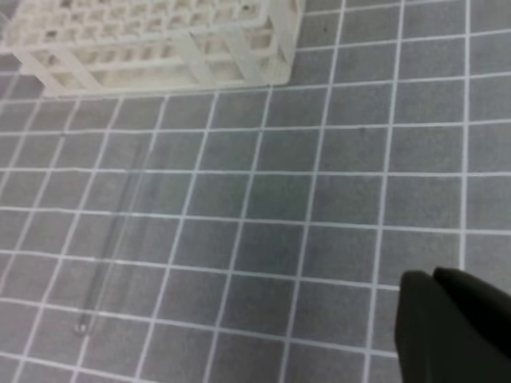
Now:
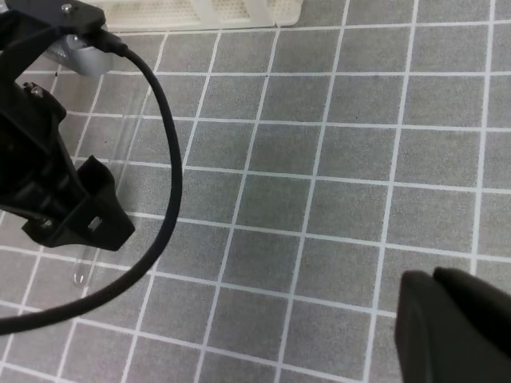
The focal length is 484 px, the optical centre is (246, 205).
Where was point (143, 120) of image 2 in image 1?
[145, 174]
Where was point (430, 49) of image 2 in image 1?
[411, 102]
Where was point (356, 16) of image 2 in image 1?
[342, 75]
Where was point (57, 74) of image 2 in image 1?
[64, 134]
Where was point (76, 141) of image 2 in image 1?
[80, 196]
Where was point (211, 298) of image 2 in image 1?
[209, 343]
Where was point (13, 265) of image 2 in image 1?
[16, 316]
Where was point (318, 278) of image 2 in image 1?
[314, 321]
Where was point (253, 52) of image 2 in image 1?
[248, 109]
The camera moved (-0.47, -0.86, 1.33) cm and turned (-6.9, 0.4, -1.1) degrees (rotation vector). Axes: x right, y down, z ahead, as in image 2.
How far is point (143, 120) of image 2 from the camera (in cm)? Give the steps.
Match in image 1: (145, 174)
Lens distortion: small
Corrected for the turn = (145, 174) rotated by (6.9, -0.4, 1.1) degrees = (141, 113)
Shift in y = 113 - 120 = -7 px, too small to triangulate
Depth: about 37.0 cm
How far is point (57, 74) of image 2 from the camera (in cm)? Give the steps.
Match in image 1: (64, 134)
Lens distortion: small
Corrected for the turn = (64, 134) rotated by (6.9, -0.4, 1.1) degrees = (57, 69)
Shift in y = 69 - 74 = -5 px, too small to triangulate
Depth: about 41.5 cm
